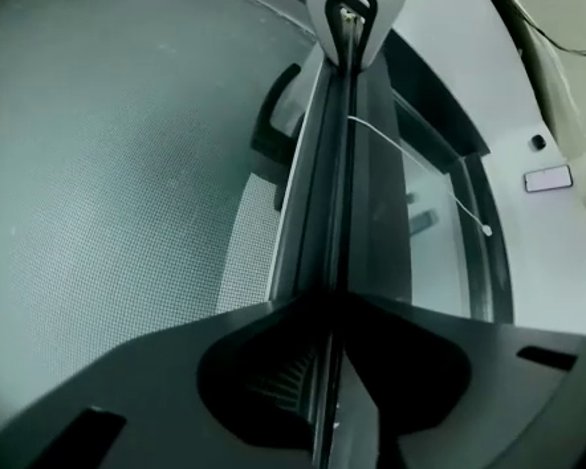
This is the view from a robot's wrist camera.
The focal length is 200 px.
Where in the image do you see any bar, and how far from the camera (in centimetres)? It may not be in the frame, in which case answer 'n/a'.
[334, 172], 13cm
